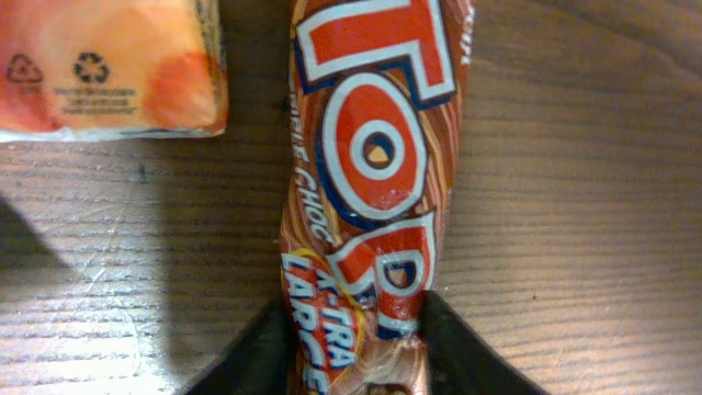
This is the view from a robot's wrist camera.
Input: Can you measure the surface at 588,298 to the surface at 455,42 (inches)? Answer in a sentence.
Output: The Euclidean distance from the surface at 588,298 to the surface at 455,42 measures 4.1 in.
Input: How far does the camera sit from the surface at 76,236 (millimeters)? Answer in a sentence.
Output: From the viewpoint of this photo, the surface at 76,236 is 84 mm away.
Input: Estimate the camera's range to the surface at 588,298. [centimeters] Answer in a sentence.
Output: The z-distance from the camera to the surface at 588,298 is 12.4 cm.
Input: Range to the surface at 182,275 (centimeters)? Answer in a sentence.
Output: The distance between the lens and the surface at 182,275 is 9.1 cm.
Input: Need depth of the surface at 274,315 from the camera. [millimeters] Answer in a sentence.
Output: Looking through the camera, the surface at 274,315 is about 81 mm away.
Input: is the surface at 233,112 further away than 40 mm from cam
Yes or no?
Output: yes
